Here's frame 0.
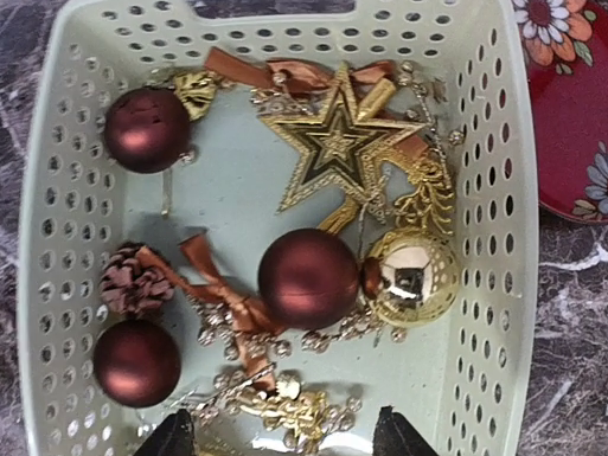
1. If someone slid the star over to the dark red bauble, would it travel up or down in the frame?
down
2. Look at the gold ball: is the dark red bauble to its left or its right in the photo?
left
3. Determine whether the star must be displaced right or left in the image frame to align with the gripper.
left
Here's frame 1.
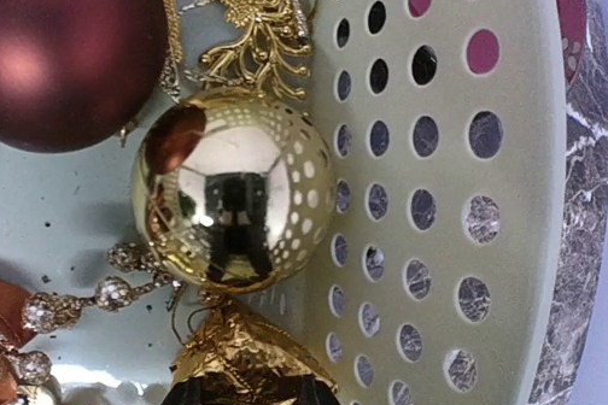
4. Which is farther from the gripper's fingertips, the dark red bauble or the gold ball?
dark red bauble
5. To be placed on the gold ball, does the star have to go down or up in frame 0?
down
